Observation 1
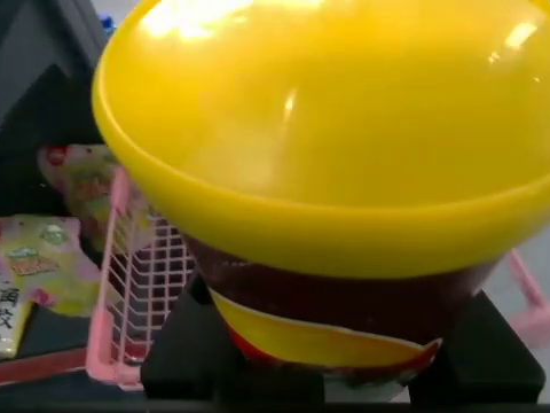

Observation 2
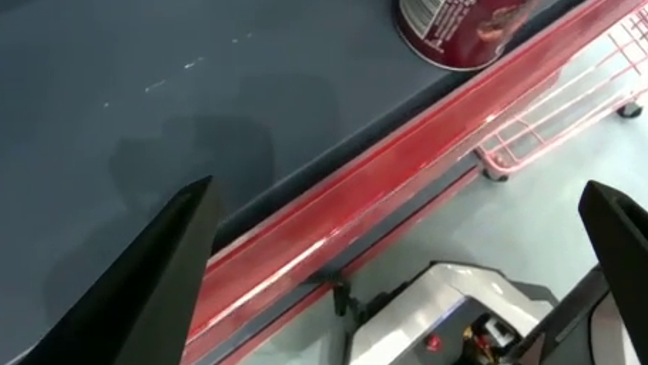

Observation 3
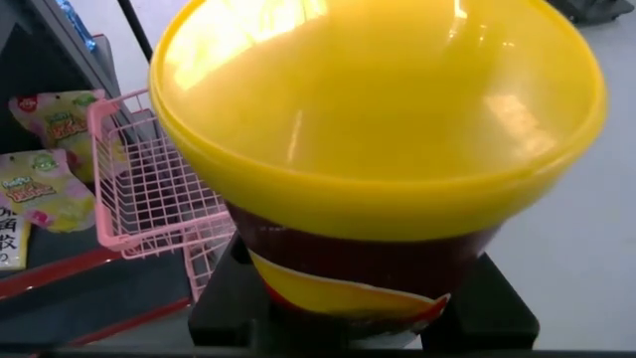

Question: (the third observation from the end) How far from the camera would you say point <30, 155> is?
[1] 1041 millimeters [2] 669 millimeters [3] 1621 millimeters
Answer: [2] 669 millimeters

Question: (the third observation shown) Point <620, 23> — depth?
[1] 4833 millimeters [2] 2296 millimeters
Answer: [2] 2296 millimeters

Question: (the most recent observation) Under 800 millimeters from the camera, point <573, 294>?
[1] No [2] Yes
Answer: [1] No

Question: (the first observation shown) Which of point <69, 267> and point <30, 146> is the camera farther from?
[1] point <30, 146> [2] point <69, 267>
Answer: [1] point <30, 146>

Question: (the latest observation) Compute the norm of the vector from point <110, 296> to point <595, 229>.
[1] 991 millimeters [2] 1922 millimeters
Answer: [2] 1922 millimeters

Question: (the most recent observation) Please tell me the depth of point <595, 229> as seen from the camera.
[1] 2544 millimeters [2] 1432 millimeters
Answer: [2] 1432 millimeters

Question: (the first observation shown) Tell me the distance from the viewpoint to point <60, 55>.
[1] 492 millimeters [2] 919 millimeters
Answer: [1] 492 millimeters

